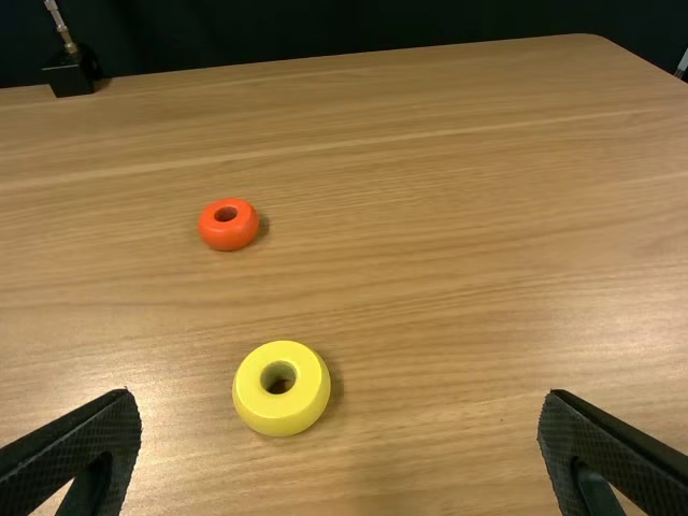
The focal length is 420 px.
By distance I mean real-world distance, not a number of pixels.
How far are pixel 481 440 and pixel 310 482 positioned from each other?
3.31 inches

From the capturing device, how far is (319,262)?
0.952ft

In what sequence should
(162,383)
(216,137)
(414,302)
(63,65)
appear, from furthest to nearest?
(63,65), (216,137), (414,302), (162,383)

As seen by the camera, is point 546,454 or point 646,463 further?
point 546,454

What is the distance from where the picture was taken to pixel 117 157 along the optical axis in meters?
0.402

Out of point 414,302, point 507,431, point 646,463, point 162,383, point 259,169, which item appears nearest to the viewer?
point 646,463

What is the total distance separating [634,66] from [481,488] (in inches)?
22.02

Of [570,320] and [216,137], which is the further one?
[216,137]

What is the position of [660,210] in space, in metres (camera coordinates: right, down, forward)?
(0.247, -0.038, 0.315)

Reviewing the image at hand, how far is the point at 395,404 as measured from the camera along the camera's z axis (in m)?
0.215

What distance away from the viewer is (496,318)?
0.251 m

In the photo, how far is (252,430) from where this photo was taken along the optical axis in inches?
8.22

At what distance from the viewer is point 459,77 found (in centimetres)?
50.0

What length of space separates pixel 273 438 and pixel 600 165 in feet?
1.144

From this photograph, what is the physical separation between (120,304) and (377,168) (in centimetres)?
23.1

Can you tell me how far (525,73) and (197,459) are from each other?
532mm

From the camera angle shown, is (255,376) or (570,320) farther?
(570,320)

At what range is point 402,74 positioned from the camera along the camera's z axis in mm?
514

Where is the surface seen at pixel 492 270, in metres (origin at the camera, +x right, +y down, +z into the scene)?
(0.104, 0.007, 0.279)

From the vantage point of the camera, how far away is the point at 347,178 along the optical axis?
0.360 metres

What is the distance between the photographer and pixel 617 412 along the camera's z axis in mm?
207

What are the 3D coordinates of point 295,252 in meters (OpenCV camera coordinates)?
(-0.030, -0.006, 0.299)

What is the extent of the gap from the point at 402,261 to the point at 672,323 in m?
0.163
